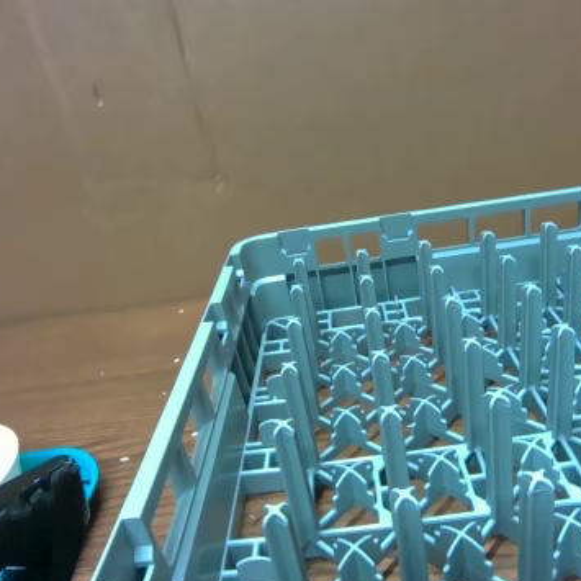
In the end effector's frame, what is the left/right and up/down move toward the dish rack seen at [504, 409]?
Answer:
Right 8.0 cm / down 8.5 cm
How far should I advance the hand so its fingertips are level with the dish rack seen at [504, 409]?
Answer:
13.6 cm
